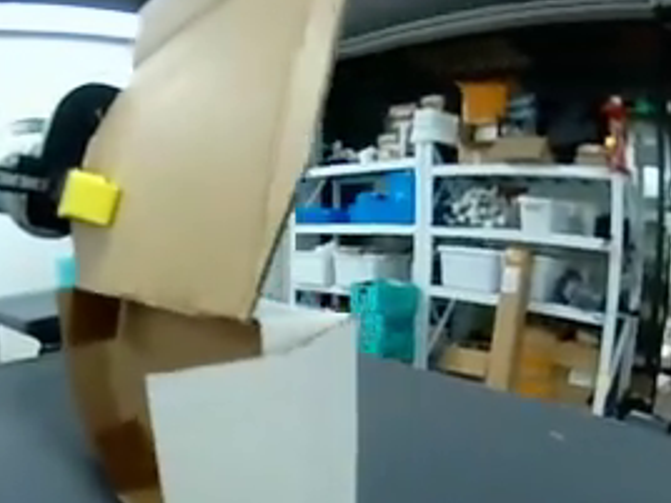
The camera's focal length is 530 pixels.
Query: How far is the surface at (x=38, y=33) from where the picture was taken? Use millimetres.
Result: 2766 mm
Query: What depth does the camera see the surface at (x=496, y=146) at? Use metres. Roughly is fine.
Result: 2.74 m
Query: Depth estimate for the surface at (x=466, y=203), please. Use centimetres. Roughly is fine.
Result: 298 cm
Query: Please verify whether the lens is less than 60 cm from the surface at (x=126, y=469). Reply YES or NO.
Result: YES
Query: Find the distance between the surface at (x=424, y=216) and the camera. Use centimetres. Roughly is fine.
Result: 311 cm
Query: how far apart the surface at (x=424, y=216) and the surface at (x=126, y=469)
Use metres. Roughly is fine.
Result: 2.90 m
